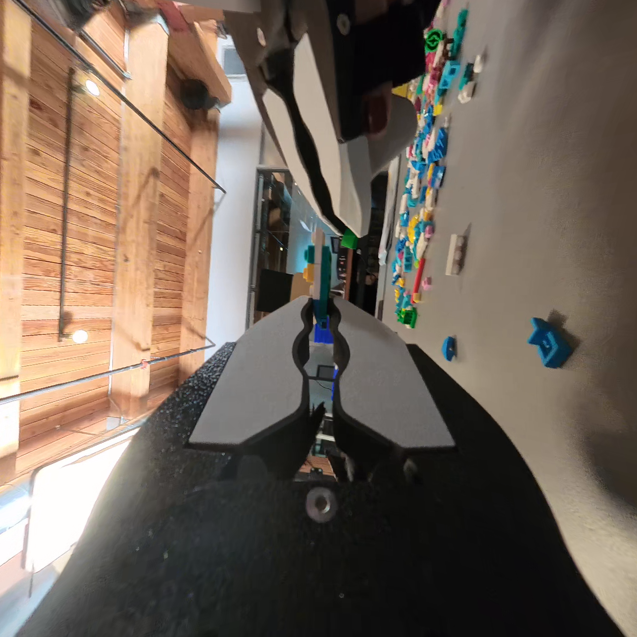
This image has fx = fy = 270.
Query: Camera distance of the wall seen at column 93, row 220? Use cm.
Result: Maybe 271.1 centimetres.
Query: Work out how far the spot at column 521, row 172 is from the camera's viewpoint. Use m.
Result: Around 0.109 metres.
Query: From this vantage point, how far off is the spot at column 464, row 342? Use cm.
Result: 14.8 centimetres from the camera.
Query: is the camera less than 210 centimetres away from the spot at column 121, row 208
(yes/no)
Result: No.
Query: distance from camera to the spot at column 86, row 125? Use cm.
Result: Looks like 256.1 centimetres.
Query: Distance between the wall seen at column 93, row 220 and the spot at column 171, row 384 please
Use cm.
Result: approx 244.6 centimetres
